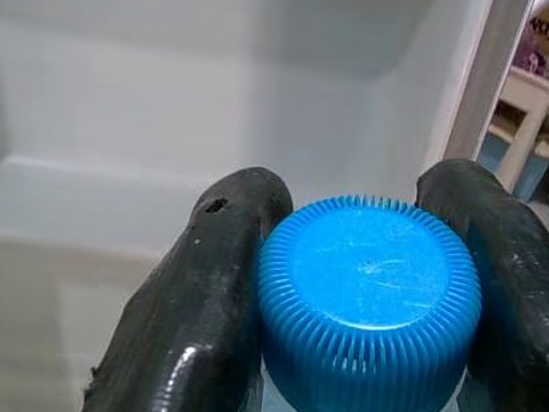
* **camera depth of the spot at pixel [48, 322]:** 50.0 cm
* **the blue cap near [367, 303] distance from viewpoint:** 6.7 cm
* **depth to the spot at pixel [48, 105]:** 34.8 cm
